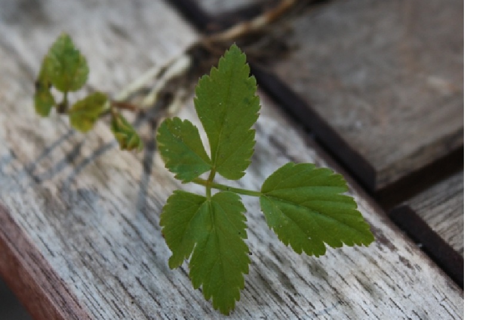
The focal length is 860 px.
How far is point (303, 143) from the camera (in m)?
0.38
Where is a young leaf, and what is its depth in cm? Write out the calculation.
Location: (229, 113)
Opposite edges: (229, 48), (230, 179)
Apparent span = √((230 − 229)² + (179 − 48)²) = 131 px
Real span ≈ 4.9 cm
Depth = focal length × real span / apparent span = 860 × 4.9 / 131 = 32.2 cm
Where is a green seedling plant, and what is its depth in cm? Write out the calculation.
Location: (230, 155)
Opposite edges: (51, 52), (323, 253)
Apparent span = √((323 − 51)² + (253 − 52)²) = 338 px
Real span ≈ 12.5 cm
Depth = focal length × real span / apparent span = 860 × 12.5 / 338 = 31.8 cm
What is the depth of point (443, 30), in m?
0.42
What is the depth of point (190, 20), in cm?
43.2
